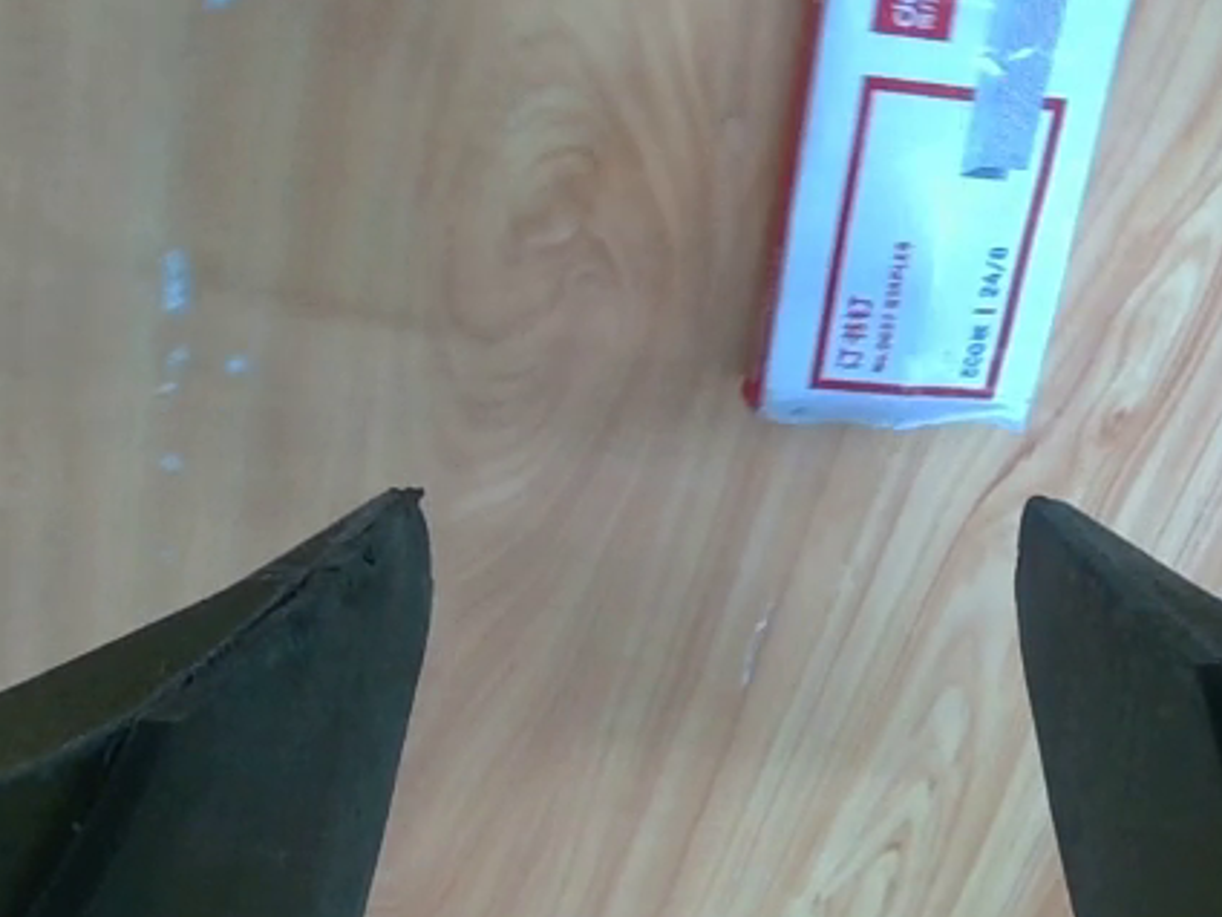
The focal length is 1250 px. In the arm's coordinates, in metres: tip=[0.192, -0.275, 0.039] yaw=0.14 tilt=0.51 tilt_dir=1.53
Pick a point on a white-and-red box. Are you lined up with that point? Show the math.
White-and-red box: at (966, 12)
Going straight down, the gripper lands at: (696, 401)
Error right in the image ≈ 0.031 m
Error up in the image ≈ 0.056 m
Image right, in the arm's axes = (cos(yaw), sin(yaw)) = (cos(0.14), sin(0.14)) = (0.990, 0.140)
Image up, in the arm's axes = (-sin(yaw), cos(yaw)) = (-0.140, 0.990)
Move = error right × image right + error up × image up = 0.031 × (0.990, 0.140) + 0.056 × (-0.140, 0.990) = (0.023, 0.060) m
Target = tip + move = (0.192, -0.275) + (0.023, 0.060) = (0.215, -0.215) m
Length of the move = √(0.023² + 0.060²) = 0.064 m
Lined up (within 0.02 m)? 0.064 ≥ 0.02, so no
